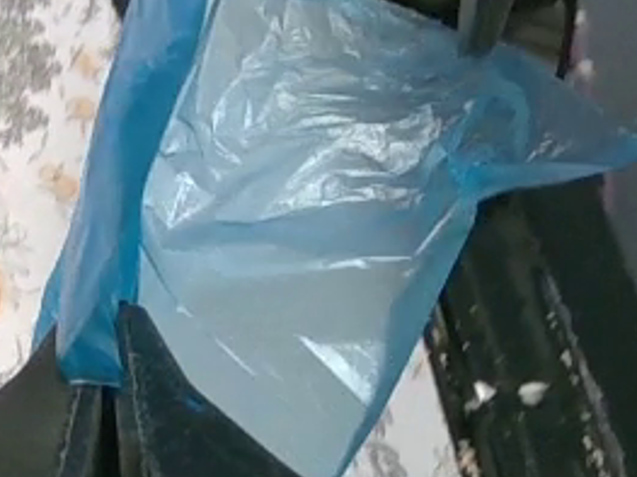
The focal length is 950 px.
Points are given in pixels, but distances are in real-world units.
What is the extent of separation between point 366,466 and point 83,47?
0.26m

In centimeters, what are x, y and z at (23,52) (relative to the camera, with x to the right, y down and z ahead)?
(-15.5, -9.9, 48.3)

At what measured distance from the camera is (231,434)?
9.2 cm

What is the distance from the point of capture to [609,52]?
65.5cm

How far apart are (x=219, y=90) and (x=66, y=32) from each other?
362mm

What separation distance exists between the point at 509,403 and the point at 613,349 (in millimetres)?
74

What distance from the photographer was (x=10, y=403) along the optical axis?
9.5 centimetres

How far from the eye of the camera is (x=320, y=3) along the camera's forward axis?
0.568ft

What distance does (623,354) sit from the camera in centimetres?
55.9

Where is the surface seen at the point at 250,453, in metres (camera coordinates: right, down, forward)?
(-0.006, 0.019, 0.087)

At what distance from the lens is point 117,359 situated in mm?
112

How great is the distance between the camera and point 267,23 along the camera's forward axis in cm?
16.9

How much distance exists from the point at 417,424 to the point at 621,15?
33.7 cm

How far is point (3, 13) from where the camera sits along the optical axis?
48.8cm

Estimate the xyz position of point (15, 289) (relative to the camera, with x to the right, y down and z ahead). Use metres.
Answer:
(-0.142, 0.024, 0.432)

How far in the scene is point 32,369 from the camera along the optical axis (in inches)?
4.21
